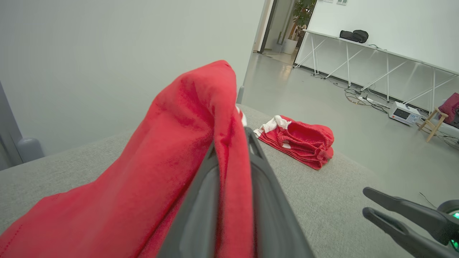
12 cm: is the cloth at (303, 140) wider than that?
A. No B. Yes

A

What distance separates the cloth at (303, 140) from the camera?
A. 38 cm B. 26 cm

A

